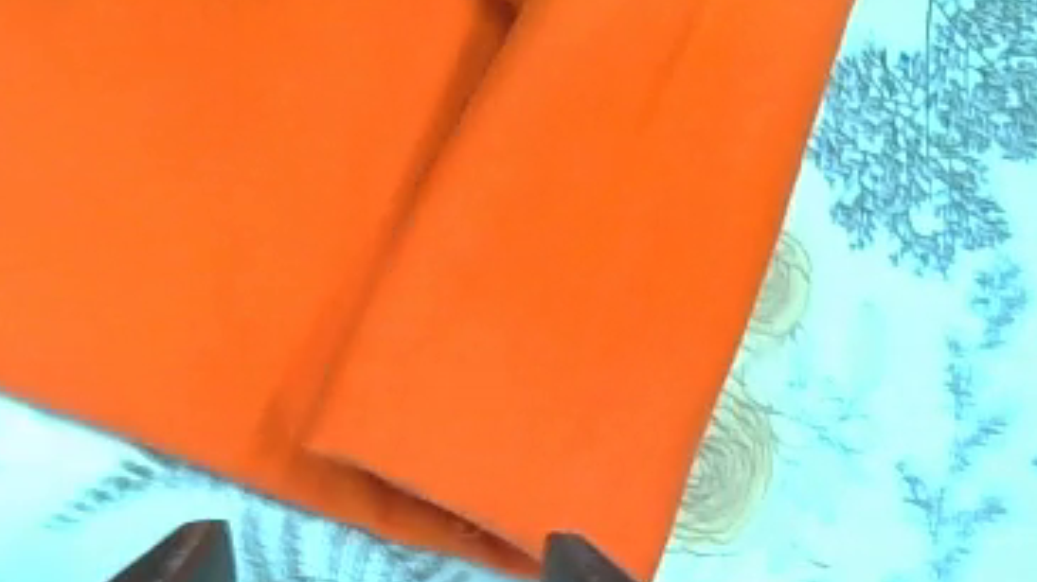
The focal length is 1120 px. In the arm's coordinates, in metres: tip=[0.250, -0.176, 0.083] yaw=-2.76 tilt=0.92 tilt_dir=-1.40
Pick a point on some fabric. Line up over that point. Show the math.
Fabric: at (285, 103)
Spot straight below the gripper: (299, 520)
Error right in the image: about -0.005 m
Error up in the image: about 0.075 m
Image right, in the arm's axes = (cos(yaw), sin(yaw)) = (cos(-2.76), sin(-2.76)) = (-0.928, -0.372)
Image up, in the arm's axes = (-sin(yaw), cos(yaw)) = (0.372, -0.928)
Move = error right * image right + error up * image up = -0.005 * (-0.928, -0.372) + 0.075 * (0.372, -0.928) = (0.033, -0.068) m
Target = tip + move = (0.250, -0.176) + (0.033, -0.068) = (0.283, -0.244) m
Length of the move = sqrt(0.033^2 + (-0.068)^2) = 0.076 m
Lined up before the move (within 0.02 m)? 0.076 >= 0.02, so no
